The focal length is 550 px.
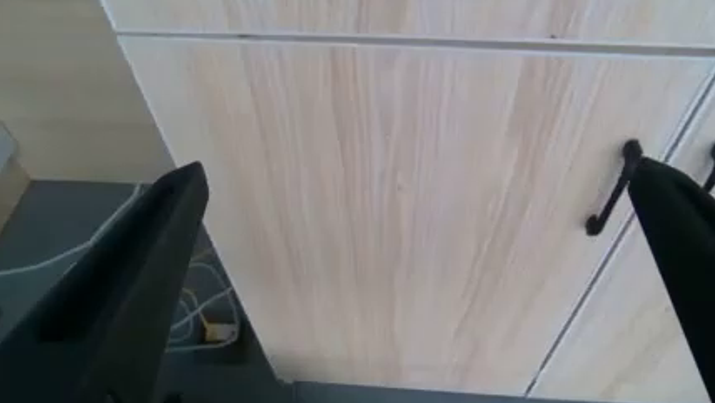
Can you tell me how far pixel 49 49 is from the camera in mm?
1109

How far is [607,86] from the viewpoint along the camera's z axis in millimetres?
438

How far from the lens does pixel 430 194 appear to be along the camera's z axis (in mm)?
583

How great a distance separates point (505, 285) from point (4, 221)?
1.220m

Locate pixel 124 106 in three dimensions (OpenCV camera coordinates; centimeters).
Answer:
(-51.4, -21.1, 123.1)

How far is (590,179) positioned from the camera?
1.783 feet

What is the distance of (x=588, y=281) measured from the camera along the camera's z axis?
72.9cm

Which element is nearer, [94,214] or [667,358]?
[667,358]

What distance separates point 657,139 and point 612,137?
0.042 m

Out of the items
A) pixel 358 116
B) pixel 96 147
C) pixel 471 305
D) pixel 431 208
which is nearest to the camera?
pixel 358 116

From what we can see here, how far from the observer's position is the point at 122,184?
1.345 metres

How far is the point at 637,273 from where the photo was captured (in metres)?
0.704

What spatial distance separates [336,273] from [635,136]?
1.383 ft

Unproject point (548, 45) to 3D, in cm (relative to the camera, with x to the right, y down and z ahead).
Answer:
(14.7, -11.9, 40.9)

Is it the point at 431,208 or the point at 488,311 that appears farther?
the point at 488,311

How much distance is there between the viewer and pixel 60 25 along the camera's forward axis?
105.8cm

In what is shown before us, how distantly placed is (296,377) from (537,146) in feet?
2.624

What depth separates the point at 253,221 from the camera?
657 millimetres

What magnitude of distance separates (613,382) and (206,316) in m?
0.855

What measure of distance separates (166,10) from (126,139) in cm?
100.9

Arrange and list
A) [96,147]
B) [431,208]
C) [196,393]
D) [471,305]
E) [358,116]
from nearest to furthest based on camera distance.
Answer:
1. [358,116]
2. [431,208]
3. [471,305]
4. [196,393]
5. [96,147]

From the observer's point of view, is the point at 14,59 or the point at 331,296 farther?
the point at 14,59

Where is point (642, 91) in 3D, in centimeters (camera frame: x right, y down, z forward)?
(23.7, -9.2, 44.2)
